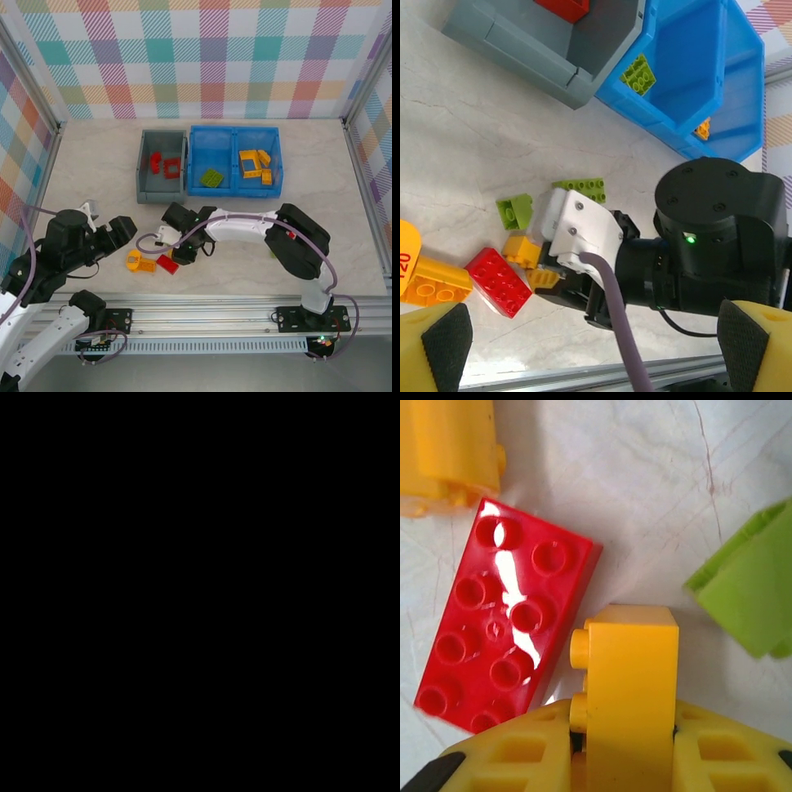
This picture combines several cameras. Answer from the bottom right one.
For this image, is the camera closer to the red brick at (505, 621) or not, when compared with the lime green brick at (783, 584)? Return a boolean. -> False
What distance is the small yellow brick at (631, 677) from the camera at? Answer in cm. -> About 6.7 centimetres
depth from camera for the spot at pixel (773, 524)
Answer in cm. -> About 6.1 centimetres
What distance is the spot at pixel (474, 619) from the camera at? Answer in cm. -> About 8.8 centimetres
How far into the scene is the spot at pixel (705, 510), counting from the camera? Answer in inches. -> About 3.6 inches
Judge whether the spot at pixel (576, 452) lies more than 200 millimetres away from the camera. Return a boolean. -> False
